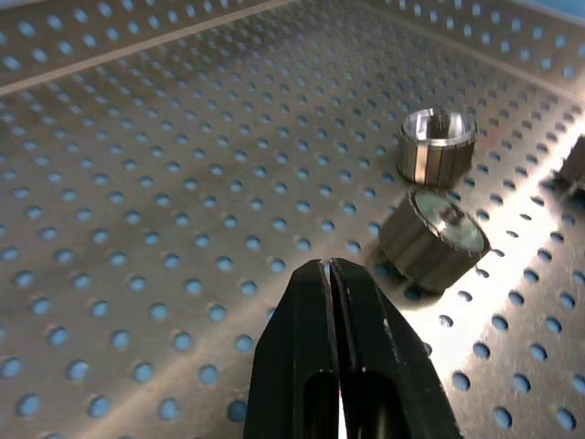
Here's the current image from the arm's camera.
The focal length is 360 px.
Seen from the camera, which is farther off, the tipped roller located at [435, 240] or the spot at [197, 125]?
The more distant is the spot at [197, 125].
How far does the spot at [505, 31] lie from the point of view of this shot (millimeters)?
That's 261 mm.
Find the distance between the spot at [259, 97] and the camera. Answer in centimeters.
That's 22.1 cm.
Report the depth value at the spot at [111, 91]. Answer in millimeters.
Depth: 214 mm.
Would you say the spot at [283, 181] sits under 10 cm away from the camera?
nope
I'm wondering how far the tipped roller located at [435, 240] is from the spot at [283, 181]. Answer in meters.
0.079 m
